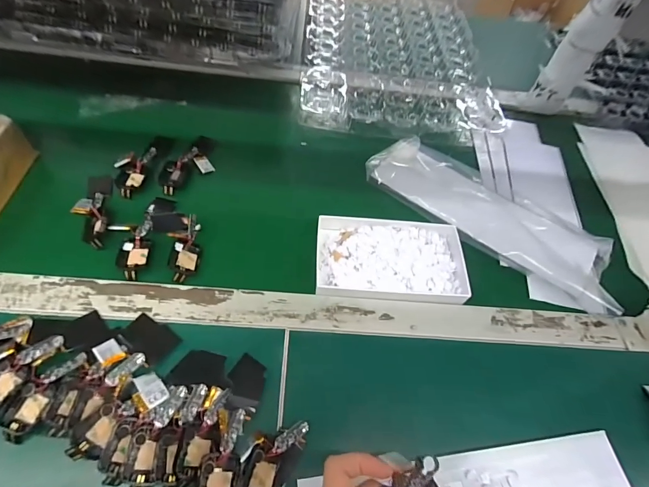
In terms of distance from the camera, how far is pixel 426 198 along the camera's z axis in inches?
19.91

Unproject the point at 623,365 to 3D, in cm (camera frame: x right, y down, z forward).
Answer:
(32.1, 13.2, 38.2)

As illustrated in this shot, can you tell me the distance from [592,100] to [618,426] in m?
0.602

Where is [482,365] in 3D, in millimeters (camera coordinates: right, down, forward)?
(210, 163, 473)

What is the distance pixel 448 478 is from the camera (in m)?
0.314

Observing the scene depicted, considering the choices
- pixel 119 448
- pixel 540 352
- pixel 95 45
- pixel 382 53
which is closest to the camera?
pixel 119 448

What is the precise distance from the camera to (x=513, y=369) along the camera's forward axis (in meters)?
0.441

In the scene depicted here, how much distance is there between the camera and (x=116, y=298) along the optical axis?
1.204 feet

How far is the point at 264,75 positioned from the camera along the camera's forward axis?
24.34 inches

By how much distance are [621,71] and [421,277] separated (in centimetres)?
74.0

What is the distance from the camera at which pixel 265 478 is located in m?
0.295

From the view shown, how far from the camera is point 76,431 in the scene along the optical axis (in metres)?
0.288

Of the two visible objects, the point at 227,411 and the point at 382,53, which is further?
the point at 382,53

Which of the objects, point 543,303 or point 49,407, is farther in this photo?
point 543,303

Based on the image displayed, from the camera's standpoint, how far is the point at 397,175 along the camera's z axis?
19.87 inches

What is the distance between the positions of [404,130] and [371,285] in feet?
0.912

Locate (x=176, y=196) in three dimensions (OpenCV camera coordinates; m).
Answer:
(-0.189, -0.060, 0.455)

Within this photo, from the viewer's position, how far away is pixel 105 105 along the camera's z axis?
0.535 metres

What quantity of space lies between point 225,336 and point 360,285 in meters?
0.156

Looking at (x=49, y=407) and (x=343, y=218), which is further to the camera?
(x=343, y=218)

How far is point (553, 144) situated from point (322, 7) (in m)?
0.542

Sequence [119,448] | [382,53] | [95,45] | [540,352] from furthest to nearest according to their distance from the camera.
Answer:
[382,53] → [95,45] → [540,352] → [119,448]

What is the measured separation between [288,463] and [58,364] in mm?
224
